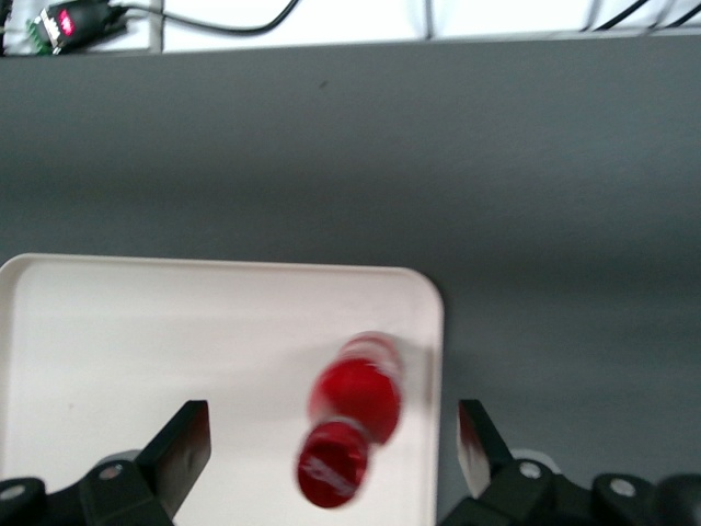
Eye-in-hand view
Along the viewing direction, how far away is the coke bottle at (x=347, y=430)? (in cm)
16.7 centimeters

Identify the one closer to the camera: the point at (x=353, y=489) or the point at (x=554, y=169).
The point at (x=353, y=489)

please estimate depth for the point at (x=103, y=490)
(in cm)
9.0 centimeters

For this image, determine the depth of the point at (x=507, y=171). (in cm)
33.8 centimeters

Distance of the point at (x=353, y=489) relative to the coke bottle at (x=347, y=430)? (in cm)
2.2 centimeters

